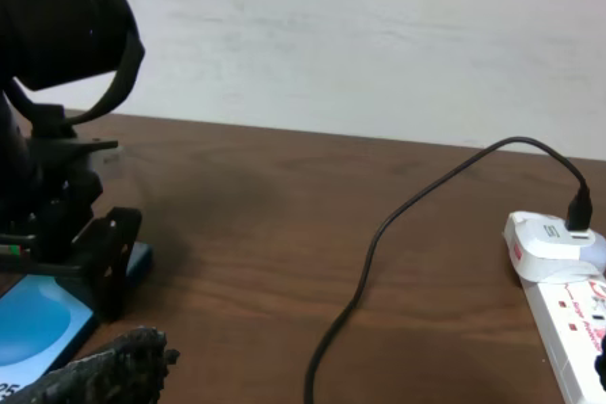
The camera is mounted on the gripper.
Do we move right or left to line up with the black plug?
Right
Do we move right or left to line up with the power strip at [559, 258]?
Right
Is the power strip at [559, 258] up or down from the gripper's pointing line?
Down
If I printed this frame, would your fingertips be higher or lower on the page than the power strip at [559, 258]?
Lower
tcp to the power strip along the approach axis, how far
8.7 inches
